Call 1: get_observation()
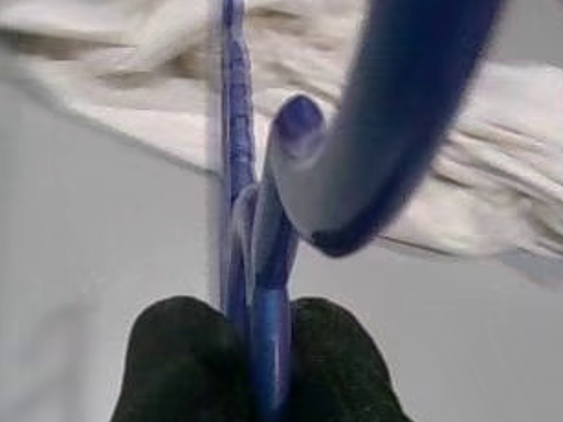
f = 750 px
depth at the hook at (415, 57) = 5 cm
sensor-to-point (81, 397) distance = 26 cm
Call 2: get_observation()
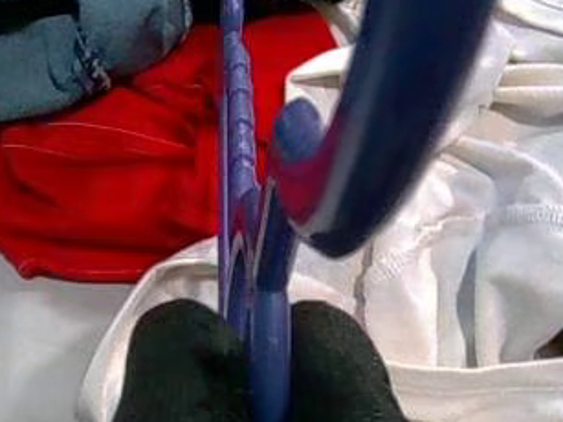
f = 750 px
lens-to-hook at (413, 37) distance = 5 cm
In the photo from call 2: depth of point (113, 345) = 23 cm
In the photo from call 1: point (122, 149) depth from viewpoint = 36 cm
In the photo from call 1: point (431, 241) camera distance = 39 cm
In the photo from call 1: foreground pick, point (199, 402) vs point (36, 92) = point (199, 402)
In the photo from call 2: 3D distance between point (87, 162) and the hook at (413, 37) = 24 cm
